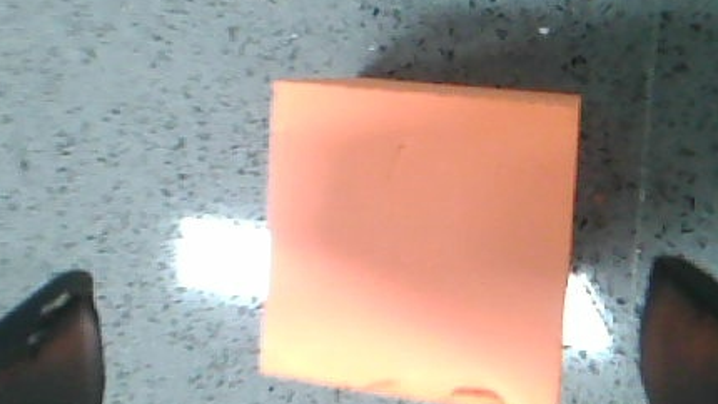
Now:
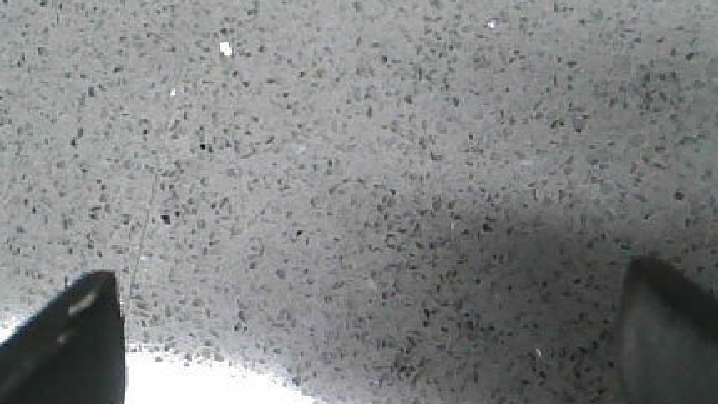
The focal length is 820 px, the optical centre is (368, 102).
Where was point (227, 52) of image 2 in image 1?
out of view
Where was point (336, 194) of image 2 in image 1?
out of view
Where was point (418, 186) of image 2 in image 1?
out of view
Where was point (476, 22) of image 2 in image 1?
out of view
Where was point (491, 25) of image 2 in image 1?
out of view
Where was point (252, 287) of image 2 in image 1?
out of view
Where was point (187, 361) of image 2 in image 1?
out of view
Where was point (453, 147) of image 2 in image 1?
out of view
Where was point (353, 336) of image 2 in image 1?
out of view
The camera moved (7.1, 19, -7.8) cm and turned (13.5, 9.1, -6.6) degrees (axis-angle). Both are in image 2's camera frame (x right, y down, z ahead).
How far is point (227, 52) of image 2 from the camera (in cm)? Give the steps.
Match in image 1: out of view, so can't triangulate
Depth by eye ≈ 25.9 cm
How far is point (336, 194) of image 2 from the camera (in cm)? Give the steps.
Match in image 1: out of view, so can't triangulate
Depth by eye ≈ 24.7 cm
